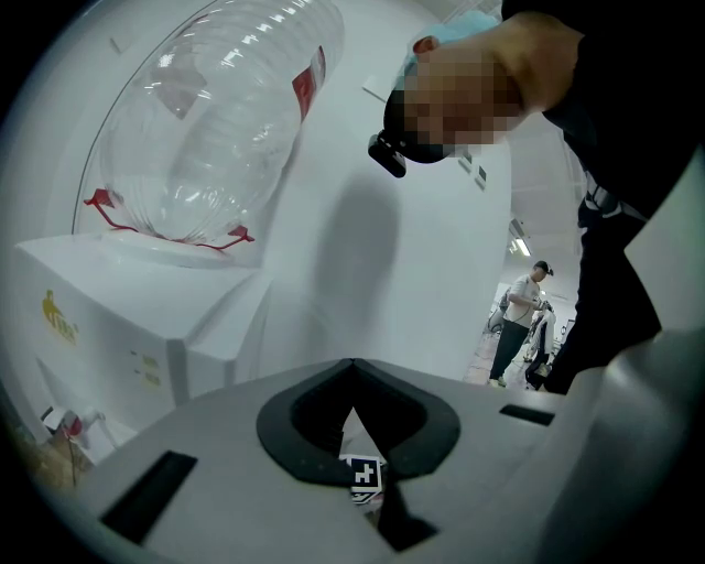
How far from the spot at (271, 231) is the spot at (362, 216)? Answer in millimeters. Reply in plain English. The direct distance between the spot at (362, 216) and the spot at (271, 231) works out to 209 mm.
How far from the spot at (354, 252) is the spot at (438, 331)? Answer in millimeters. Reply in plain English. The direct distance between the spot at (438, 331) and the spot at (354, 252) works out to 436 mm.
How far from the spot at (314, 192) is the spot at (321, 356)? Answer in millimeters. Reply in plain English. The direct distance between the spot at (321, 356) and the spot at (314, 192) works out to 390 mm.
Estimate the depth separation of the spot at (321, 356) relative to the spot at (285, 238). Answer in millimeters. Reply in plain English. The offset in depth of the spot at (321, 356) relative to the spot at (285, 238) is 73 mm.
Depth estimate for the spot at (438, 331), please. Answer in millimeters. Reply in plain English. The distance between the camera and the spot at (438, 331) comes out to 555 mm.
